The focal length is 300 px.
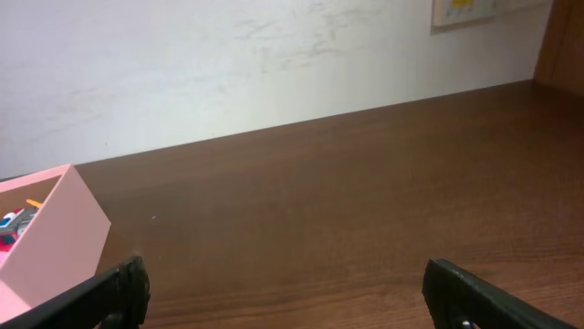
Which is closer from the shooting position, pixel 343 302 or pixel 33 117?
pixel 343 302

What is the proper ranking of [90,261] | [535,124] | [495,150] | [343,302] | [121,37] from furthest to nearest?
[121,37] → [535,124] → [495,150] → [90,261] → [343,302]

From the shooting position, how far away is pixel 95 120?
589 millimetres

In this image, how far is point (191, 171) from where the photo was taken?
0.52 metres

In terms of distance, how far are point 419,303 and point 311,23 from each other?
470 millimetres

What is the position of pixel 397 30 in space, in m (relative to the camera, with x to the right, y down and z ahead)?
(0.201, -0.247, 0.548)

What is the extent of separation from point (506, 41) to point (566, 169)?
13.24 inches

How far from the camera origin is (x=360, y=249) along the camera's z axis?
310mm

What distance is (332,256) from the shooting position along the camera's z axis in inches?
12.10

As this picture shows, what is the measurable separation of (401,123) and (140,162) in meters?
0.51

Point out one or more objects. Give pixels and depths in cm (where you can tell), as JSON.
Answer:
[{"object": "wall plate", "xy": [465, 11]}, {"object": "white wall", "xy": [228, 63], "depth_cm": 55.4}]

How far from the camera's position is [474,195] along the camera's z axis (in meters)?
0.35

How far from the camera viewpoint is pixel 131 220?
0.42 metres

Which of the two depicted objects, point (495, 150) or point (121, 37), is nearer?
point (495, 150)

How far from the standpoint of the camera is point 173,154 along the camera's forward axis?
0.58 meters

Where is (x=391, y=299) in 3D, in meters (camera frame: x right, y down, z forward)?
(0.089, 0.118, 0.257)

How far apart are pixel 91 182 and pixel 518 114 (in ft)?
2.51

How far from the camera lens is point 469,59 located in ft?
1.93
